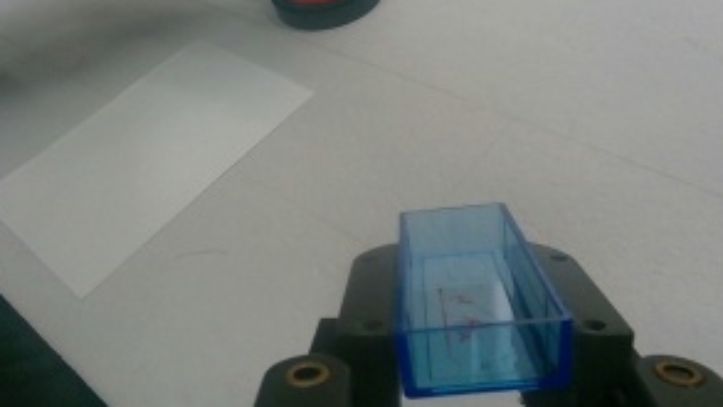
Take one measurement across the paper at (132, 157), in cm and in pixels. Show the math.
Real size ≈ 14.7 cm
Edge pixels: (31, 247), (244, 59)
Size in the image = √((244 - 31)² + (247 - 59)²) = 284 px
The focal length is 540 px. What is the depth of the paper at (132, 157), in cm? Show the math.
Depth = focal length × real size / size in the image = 540 × 14.7 / 284 = 28.0 cm
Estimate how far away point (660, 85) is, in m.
0.24
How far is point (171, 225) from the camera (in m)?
0.24
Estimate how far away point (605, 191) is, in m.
0.22
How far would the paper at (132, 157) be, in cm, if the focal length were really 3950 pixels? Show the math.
Depth = focal length × real size / size in the image = 3950 × 14.7 / 284 = 204.5 cm
